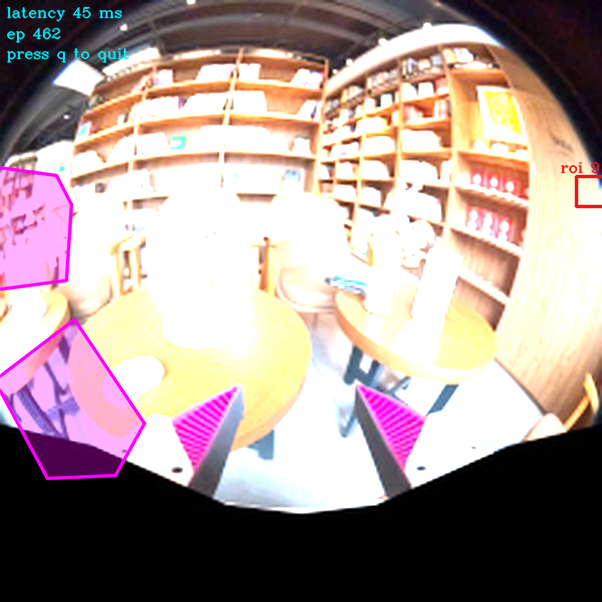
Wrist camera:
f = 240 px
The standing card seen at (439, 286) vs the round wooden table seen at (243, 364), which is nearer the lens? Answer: The round wooden table.
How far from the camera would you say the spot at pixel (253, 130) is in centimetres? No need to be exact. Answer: About 162 centimeters.
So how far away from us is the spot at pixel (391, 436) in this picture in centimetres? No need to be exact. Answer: About 9 centimeters.
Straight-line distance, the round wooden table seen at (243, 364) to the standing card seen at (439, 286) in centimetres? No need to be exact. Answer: About 55 centimeters.
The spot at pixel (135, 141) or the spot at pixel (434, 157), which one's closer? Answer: The spot at pixel (135, 141).
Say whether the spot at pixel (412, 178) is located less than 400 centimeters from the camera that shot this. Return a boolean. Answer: True
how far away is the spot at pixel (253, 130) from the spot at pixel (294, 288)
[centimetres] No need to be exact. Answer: About 159 centimeters.
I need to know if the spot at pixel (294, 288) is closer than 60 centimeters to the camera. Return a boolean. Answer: False
